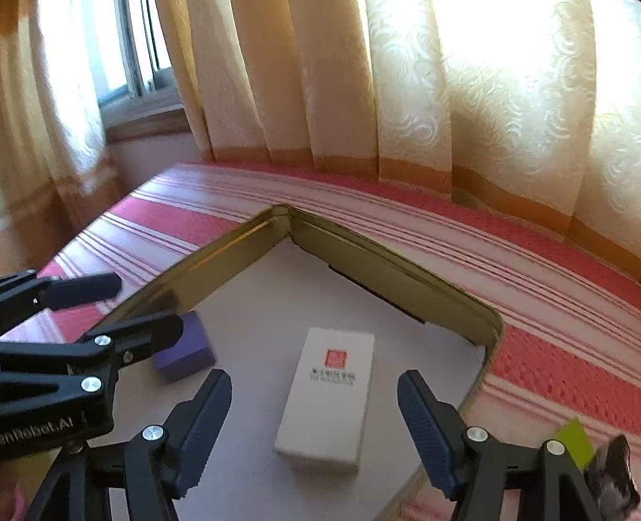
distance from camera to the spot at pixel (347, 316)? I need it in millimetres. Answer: about 208 millimetres
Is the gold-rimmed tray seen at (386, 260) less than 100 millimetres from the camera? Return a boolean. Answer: false
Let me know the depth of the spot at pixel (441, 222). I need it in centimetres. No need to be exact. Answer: about 30 centimetres
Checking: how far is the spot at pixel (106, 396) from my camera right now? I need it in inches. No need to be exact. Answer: about 3 inches
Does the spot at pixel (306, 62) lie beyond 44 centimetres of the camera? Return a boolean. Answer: false
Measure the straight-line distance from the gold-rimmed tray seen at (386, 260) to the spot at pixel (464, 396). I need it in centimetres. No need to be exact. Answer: about 10 centimetres
